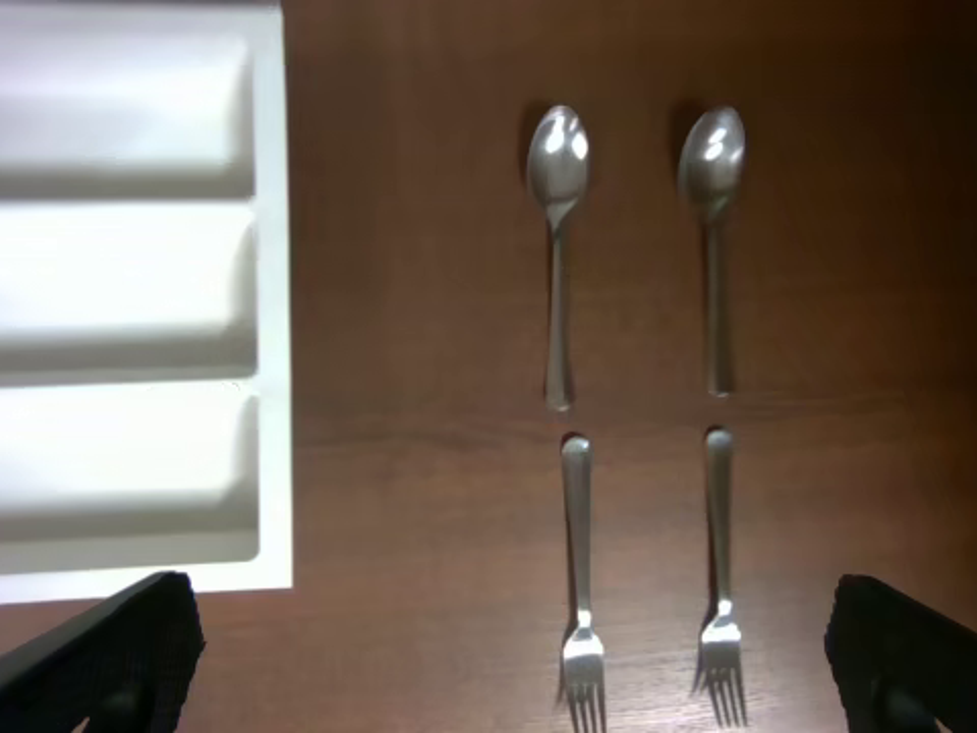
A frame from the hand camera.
(1) How far away from the fingertips is the shiny steel cutlery handle at x=575, y=446?
[A] 0.35 meters
[B] 0.72 meters
[C] 0.17 meters
Solution: A
(2) Say whether I should move up or down, in my camera's view, to point at the spoon at x=560, y=145.
[A] up
[B] down
Solution: A
(3) The spoon at x=560, y=145: left or right of the hand?
[A] left
[B] right
Solution: B
(4) How far to go forward till I'm level with the spoon at x=560, y=145?
[A] 0.38 meters
[B] 0.14 meters
[C] 0.27 meters
[D] 0.19 meters
Solution: A
